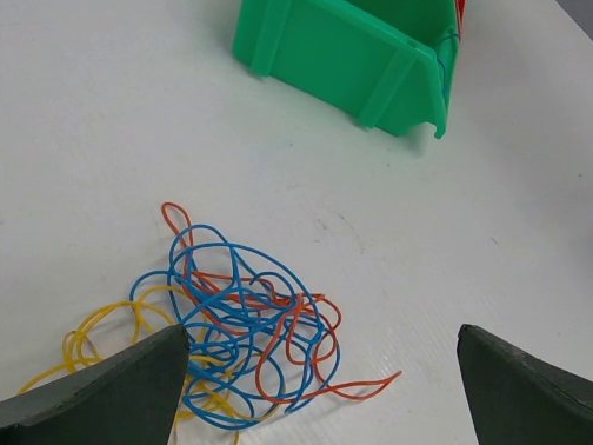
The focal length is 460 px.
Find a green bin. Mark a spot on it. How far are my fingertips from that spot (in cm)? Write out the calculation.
Where the fingertips would meet: pixel (321, 336), depth ≈ 14.9 cm
Green bin: pixel (374, 54), depth ≈ 31.5 cm
Ahead = object depth − fingertip depth = 31.5 − 14.9 = 16.6 cm
Right of the fingertips ≈ 3.5 cm
Down from the fingertips ≈ -17.4 cm
Distance = √(ahead² + right² + down²) = √(16.6² + 3.5² + (-17.4)²) = 24.3 cm
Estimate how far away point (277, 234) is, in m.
0.293
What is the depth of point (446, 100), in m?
0.345
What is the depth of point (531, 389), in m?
0.095
